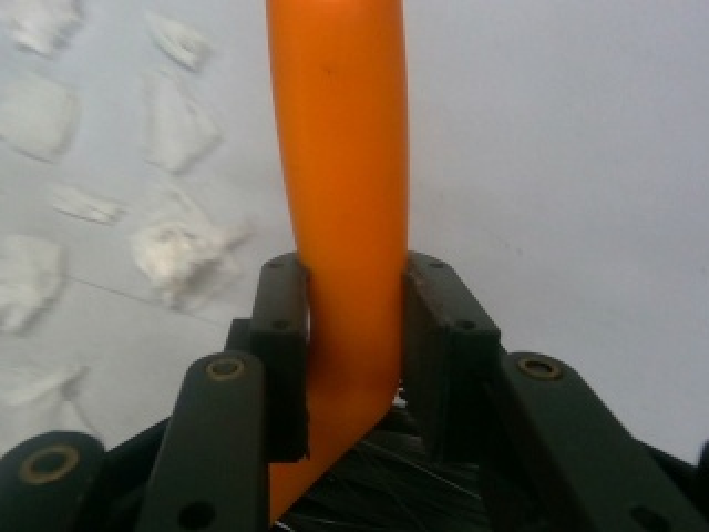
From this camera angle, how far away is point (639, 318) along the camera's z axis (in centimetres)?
16.6

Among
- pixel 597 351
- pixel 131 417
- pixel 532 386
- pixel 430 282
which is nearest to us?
pixel 532 386

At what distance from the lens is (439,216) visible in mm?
185

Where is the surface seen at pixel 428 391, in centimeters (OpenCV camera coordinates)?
(1.3, 2.2, 8.5)

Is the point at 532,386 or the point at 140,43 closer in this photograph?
the point at 532,386

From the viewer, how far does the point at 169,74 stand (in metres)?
0.219

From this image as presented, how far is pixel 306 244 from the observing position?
9.4 centimetres

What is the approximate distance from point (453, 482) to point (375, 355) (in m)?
0.087

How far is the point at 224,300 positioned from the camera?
0.195m

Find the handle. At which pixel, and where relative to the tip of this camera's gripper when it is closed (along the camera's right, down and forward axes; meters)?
(346, 167), offset (0.000, -0.024, -0.026)

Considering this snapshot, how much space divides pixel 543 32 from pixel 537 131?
4.0cm

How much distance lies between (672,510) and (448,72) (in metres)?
0.176

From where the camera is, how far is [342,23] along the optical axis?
3.13 inches

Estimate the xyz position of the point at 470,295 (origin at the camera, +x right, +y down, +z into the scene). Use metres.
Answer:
(0.021, 0.005, 0.089)

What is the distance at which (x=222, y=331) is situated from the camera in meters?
0.193

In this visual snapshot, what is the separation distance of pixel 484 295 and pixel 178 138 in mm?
148

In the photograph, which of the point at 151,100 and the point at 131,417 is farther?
the point at 151,100

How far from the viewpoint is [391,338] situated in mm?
103
